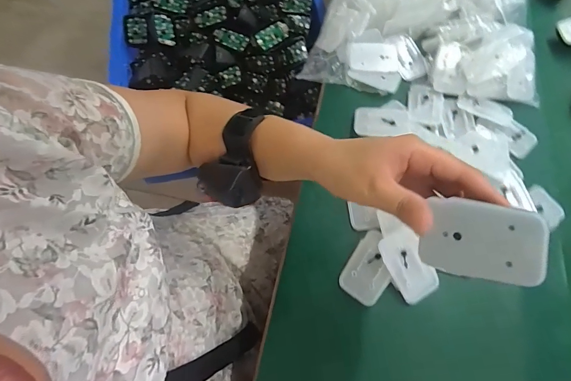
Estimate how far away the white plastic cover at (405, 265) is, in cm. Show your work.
Opposite edges: (389, 233), (425, 298)
True span ~ 7.7 cm
Span in pixels = sqrt((425 - 389)**2 + (298 - 233)**2) = 74 px
Focal length ~ 370 px
Distance = focal length * true span / span in pixels = 370 * 7.7 / 74 = 38.5 cm
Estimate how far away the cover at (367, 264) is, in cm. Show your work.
Opposite edges: (380, 232), (344, 291)
True span ~ 7.2 cm
Span in pixels = sqrt((380 - 344)**2 + (291 - 232)**2) = 69 px
Distance = focal length * true span / span in pixels = 370 * 7.2 / 69 = 38.6 cm
